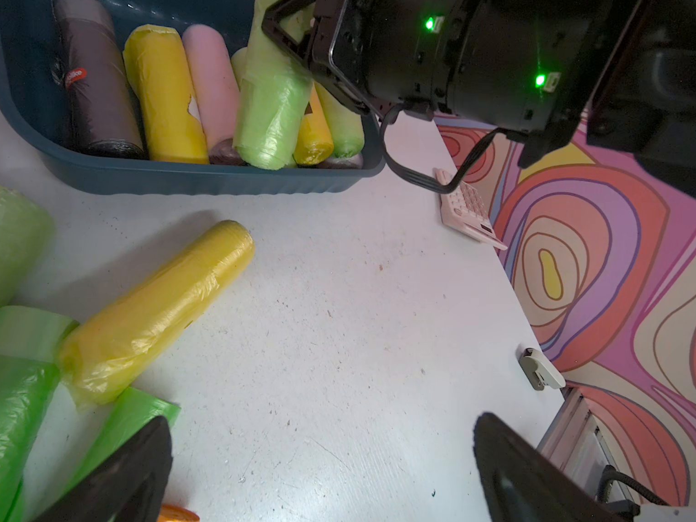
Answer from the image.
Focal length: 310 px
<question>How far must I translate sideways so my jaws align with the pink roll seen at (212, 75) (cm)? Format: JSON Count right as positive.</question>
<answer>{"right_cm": -10.6}</answer>
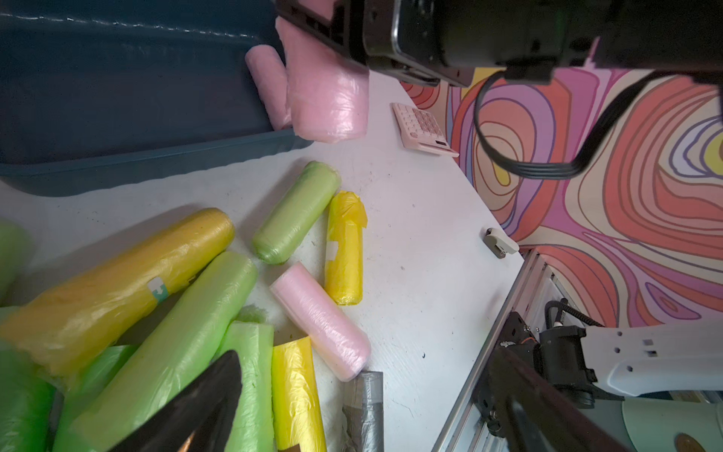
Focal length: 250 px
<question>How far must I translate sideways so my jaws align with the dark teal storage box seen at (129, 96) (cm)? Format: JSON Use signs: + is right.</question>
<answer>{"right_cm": -28.1}</answer>
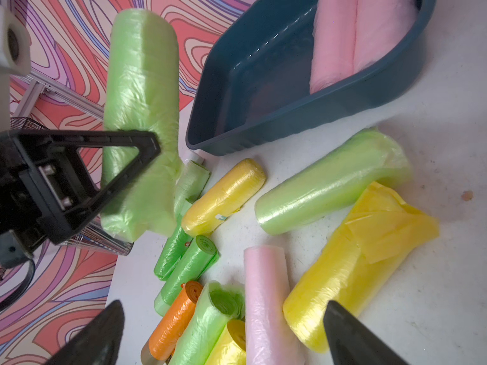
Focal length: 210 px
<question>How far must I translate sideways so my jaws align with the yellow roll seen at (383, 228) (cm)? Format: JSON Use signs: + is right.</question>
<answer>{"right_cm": 12.1}</answer>
